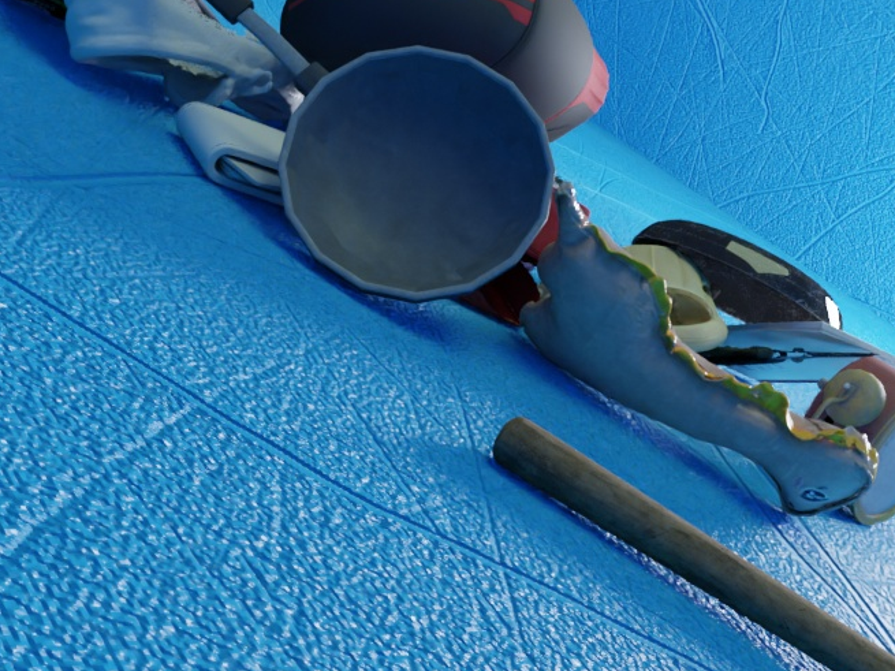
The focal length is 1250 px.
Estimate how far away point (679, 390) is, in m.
0.802
